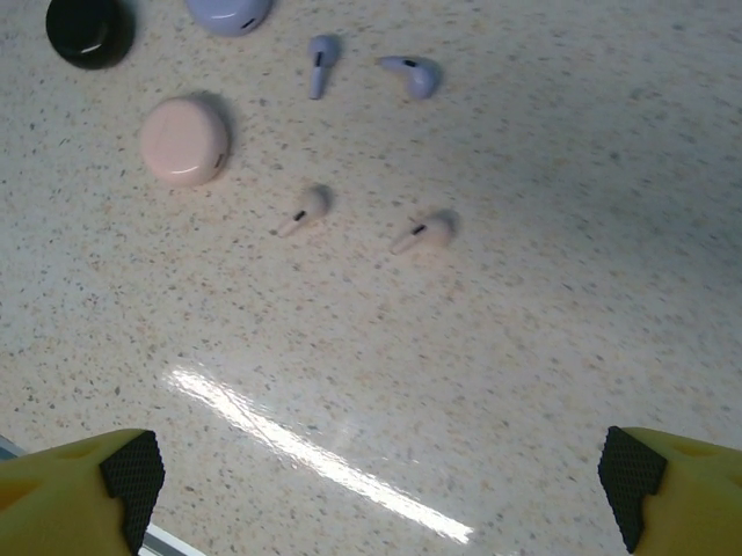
**How far must the fingertips go to be at the lilac earbud @ <421, 72>? In cm, please.**
19.6 centimeters in a straight line.

